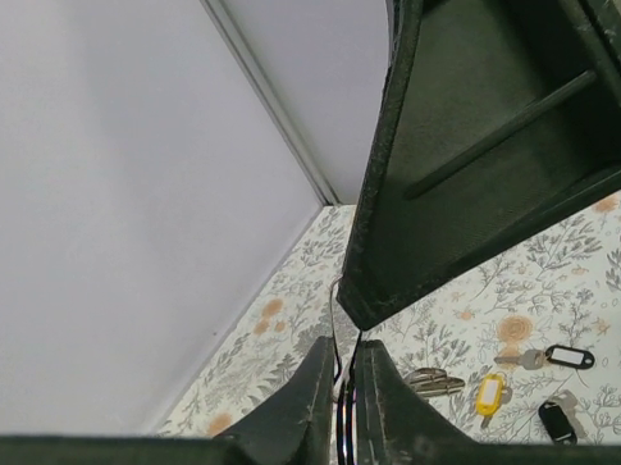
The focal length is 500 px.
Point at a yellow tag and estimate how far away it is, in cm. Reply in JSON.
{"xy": [488, 402], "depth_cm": 51.6}
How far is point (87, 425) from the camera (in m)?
0.688
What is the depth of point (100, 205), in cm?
68.1
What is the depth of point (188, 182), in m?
0.784
